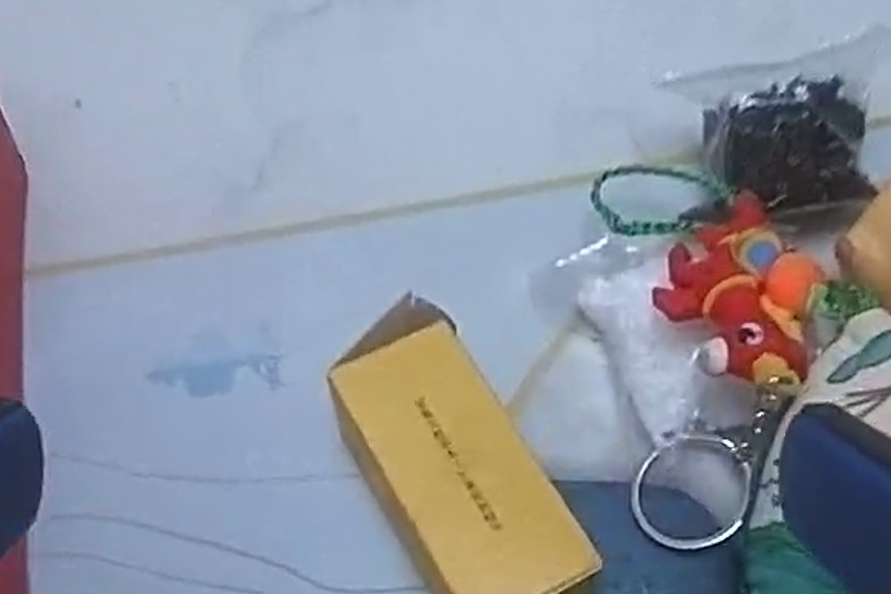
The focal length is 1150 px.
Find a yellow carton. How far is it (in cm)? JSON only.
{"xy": [481, 515], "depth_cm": 22.5}
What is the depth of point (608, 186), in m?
0.317
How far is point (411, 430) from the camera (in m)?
0.238
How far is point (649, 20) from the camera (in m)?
0.363
